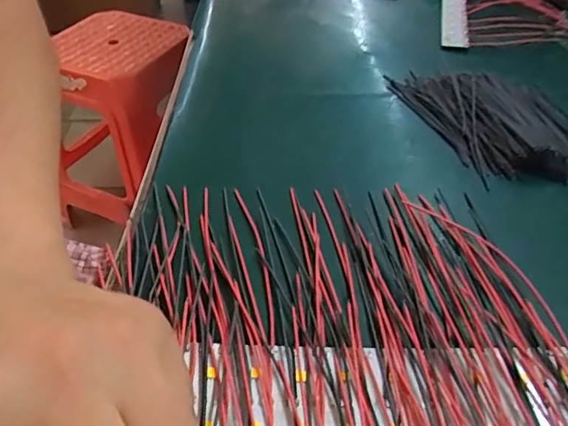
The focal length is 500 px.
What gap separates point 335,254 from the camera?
0.273 metres

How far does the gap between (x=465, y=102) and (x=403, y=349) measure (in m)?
0.223

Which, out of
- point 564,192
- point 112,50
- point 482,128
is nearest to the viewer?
point 564,192

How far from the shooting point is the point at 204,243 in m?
0.275

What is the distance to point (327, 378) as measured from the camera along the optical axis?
221 millimetres

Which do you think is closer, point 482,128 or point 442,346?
point 442,346

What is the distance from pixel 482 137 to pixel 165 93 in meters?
0.814

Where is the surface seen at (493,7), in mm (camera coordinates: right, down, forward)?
(215, -212, 518)

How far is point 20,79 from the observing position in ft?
0.834

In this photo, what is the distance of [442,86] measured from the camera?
0.401 meters

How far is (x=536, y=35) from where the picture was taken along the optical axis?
468 millimetres

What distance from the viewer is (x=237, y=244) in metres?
0.277

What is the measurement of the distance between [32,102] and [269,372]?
0.177 metres

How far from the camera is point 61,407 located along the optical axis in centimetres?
12.4

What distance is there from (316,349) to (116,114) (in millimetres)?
994

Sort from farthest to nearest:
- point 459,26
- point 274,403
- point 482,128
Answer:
point 459,26 > point 482,128 > point 274,403

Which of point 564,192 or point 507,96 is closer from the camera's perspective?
point 564,192

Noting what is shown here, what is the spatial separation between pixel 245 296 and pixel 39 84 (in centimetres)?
15.4

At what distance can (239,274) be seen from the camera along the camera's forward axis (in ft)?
0.854

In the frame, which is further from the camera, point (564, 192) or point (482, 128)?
point (482, 128)

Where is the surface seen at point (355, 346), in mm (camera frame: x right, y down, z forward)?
(33, 63, 234)

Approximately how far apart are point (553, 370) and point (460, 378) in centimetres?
4.1

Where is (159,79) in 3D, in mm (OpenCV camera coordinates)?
(-262, -281, 1046)
